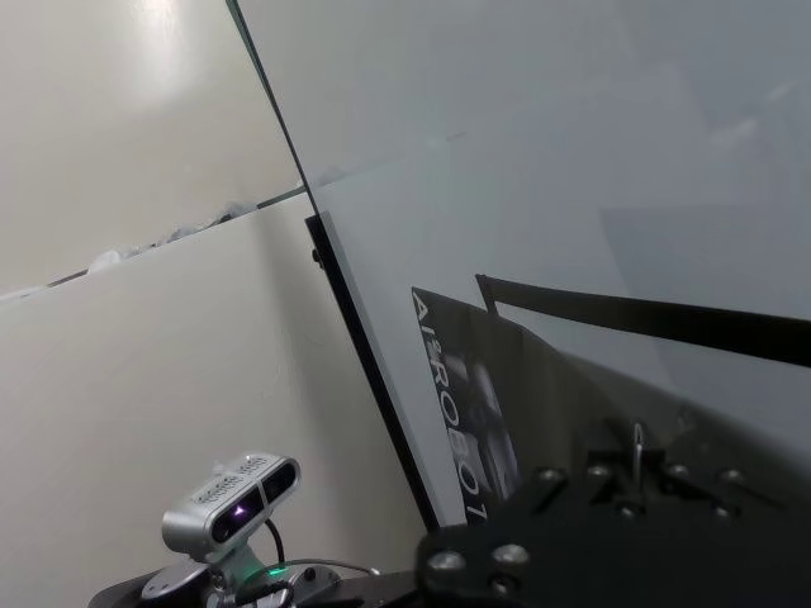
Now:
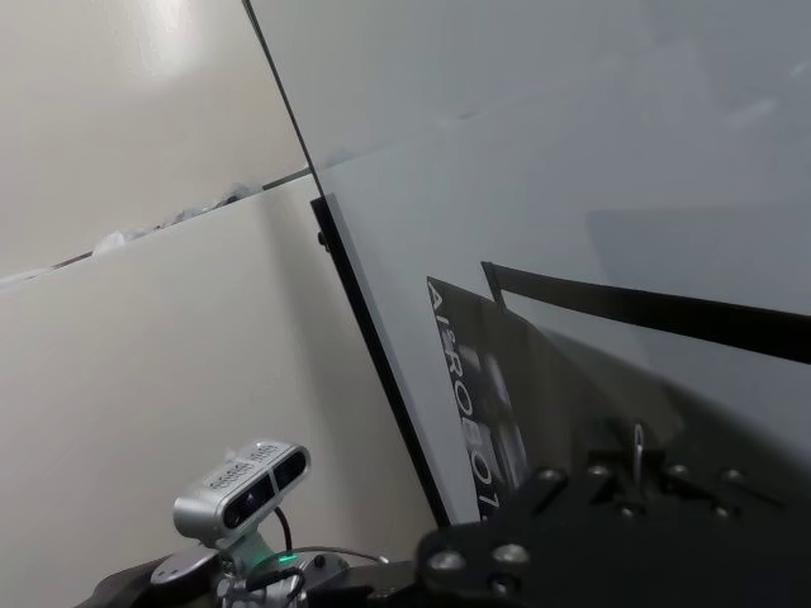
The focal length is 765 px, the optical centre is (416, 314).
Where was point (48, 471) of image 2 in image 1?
[44, 487]
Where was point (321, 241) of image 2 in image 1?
[315, 258]
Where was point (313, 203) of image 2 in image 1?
[308, 220]
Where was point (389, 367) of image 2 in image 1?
[382, 380]
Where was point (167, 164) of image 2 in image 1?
[162, 182]
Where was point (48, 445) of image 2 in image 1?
[44, 461]
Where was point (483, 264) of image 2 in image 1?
[477, 276]
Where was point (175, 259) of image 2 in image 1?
[170, 275]
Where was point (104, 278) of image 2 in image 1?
[100, 295]
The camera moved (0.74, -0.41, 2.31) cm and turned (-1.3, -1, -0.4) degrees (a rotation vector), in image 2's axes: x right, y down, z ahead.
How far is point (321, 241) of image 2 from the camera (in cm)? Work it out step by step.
Same point in image 1: (315, 258)
Lens distortion: small
Corrected for the turn = (315, 258) rotated by (1.3, 1, 0.4) degrees = (329, 240)
Shift in x = 329 - 321 = 8 px, too small to triangulate
Depth by eye ≈ 96.3 cm
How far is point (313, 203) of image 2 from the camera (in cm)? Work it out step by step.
Same point in image 1: (308, 220)
Lens distortion: small
Corrected for the turn = (308, 220) rotated by (1.3, 1, 0.4) degrees = (322, 202)
Shift in x = 322 - 313 = 9 px, too small to triangulate
Depth by eye ≈ 92.2 cm
